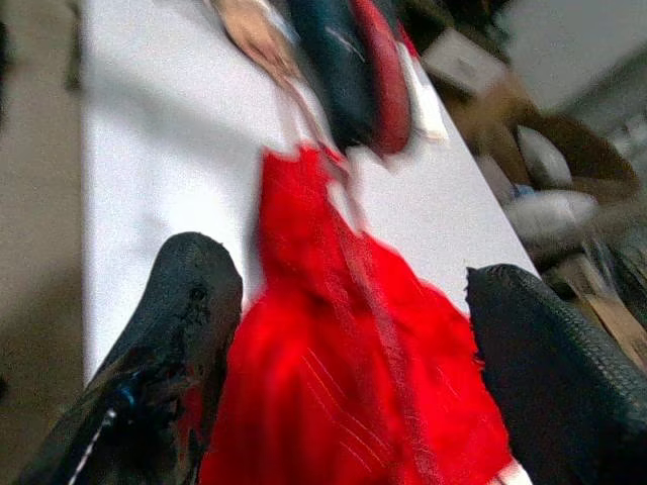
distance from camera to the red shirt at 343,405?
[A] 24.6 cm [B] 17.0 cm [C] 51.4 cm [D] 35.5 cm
[A] 24.6 cm

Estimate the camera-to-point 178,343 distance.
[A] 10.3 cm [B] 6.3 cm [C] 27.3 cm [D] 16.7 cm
[B] 6.3 cm

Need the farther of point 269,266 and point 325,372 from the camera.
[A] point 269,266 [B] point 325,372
[A] point 269,266

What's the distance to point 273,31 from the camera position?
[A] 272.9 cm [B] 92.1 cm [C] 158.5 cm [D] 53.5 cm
[D] 53.5 cm

